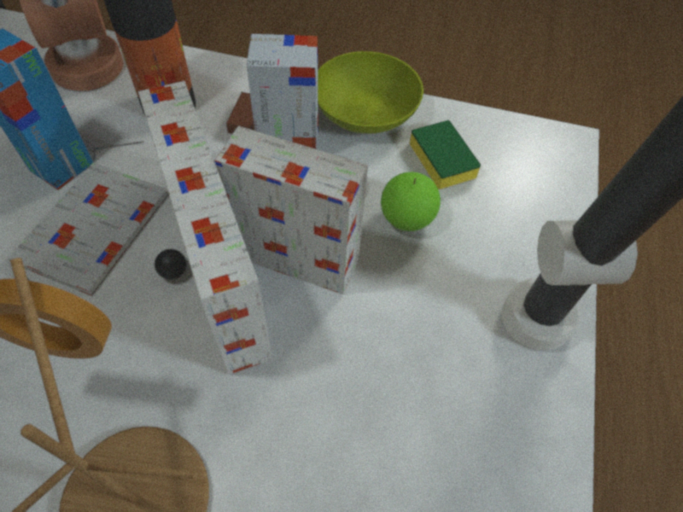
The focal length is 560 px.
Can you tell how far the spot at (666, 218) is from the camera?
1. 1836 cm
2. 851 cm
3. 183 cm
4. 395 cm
3. 183 cm

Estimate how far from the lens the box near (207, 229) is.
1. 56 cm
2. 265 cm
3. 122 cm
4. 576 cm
1. 56 cm

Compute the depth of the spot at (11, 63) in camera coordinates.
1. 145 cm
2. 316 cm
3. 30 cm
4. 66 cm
4. 66 cm

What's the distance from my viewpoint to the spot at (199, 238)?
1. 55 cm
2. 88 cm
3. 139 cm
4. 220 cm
1. 55 cm

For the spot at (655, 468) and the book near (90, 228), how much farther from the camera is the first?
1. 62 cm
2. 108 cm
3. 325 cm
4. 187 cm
1. 62 cm

